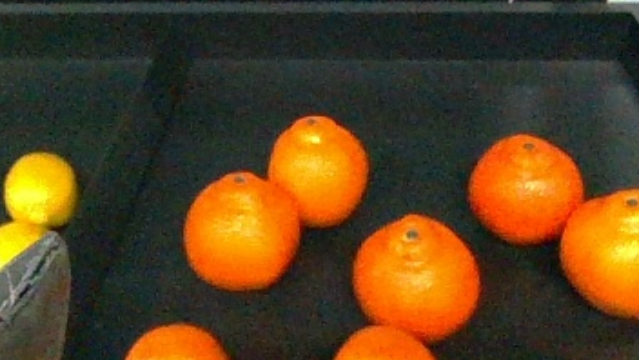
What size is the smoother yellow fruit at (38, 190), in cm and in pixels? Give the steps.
Real size ≈ 6.5 cm
Endpoints: (4, 190), (77, 190)
Size in pixels = 77 - 4 = 73 px
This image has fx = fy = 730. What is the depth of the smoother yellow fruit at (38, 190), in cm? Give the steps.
Distance from the camera = focal length × real size / size in pixels = 730 × 6.5 / 73 = 65.0 cm
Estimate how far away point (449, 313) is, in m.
0.532
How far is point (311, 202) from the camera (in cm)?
64.3
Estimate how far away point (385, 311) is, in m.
0.540
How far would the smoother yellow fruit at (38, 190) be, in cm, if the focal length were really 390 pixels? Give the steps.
Distance from the camera = focal length × real size / size in pixels = 390 × 6.5 / 73 = 34.7 cm
